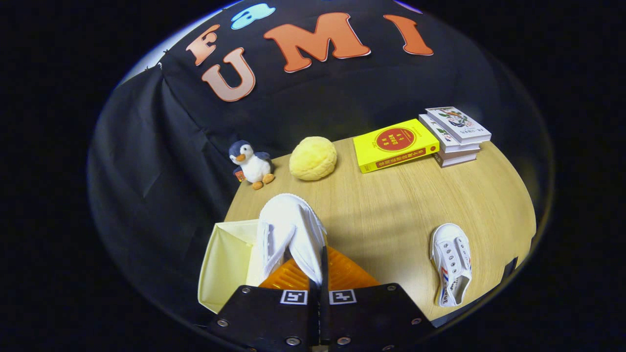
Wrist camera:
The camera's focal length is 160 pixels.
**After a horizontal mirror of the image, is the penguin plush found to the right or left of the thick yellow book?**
right

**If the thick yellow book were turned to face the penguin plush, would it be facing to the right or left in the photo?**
left

